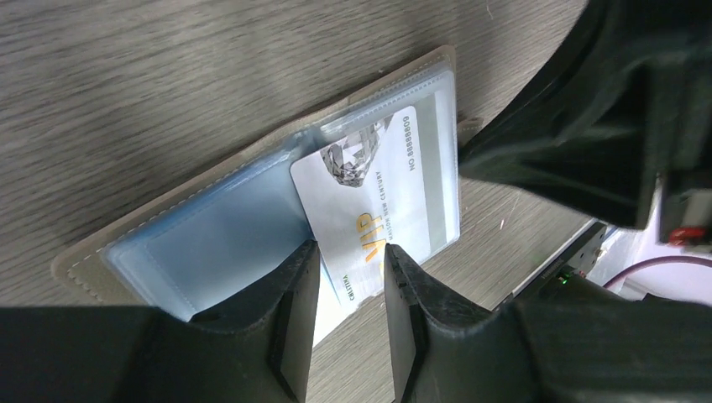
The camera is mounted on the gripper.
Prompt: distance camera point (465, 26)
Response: Depth: 6.2 in.

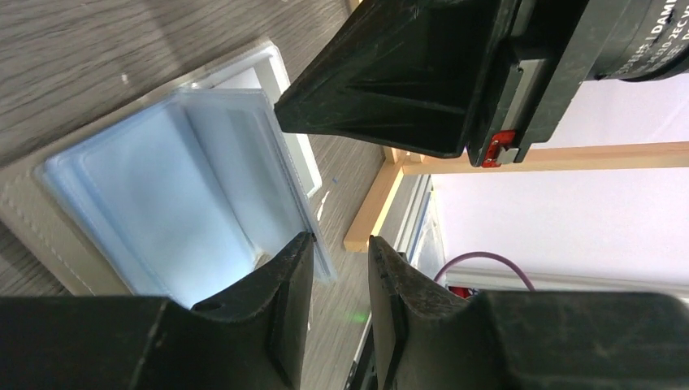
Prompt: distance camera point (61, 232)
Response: Depth: 4.6 in.

